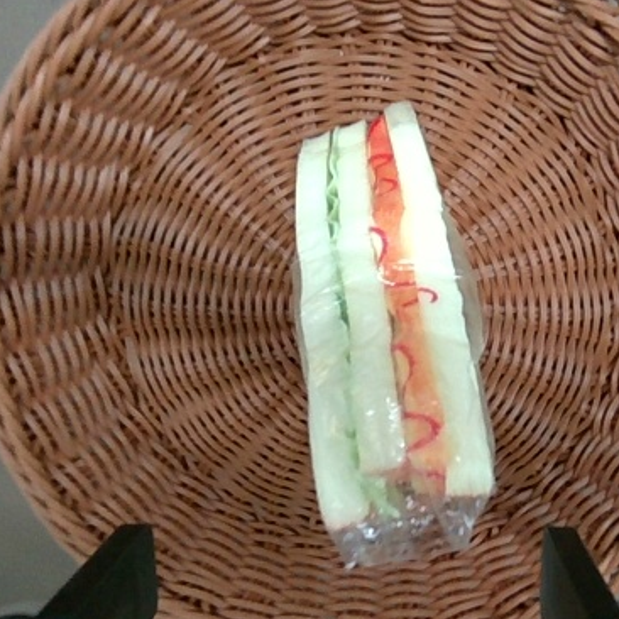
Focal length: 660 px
What is the two-direction offset between the gripper axis and the basket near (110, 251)? Answer in a sentence. Answer: Move the gripper 4.3 in to the left and 2.5 in up.
how far ahead along the gripper direction is the basket
Tell me briefly. Answer: Still 4.9 in.
How far is the sandwich from where the fingertips are? Tell me briefly. Answer: 2.2 in, roughly.
